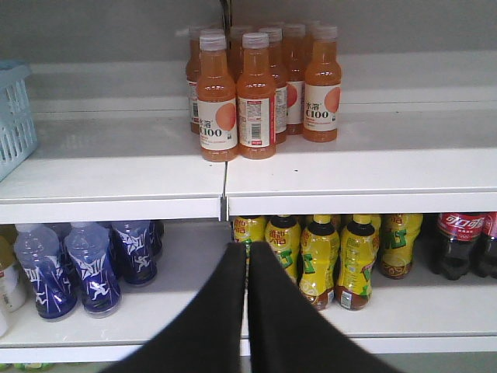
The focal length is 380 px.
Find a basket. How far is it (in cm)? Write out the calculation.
Location: (18, 135)
Opposite edges: (18, 61), (18, 165)
Apparent span = 165 - 61 = 104 px
Actual span ~ 17.0 cm
Depth = focal length * actual span / apparent span = 380 * 17.0 / 104 = 62.1 cm
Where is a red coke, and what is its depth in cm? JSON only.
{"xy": [484, 258], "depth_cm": 77.1}
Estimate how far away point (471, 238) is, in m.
0.742
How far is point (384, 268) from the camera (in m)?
0.796
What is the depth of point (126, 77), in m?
0.818
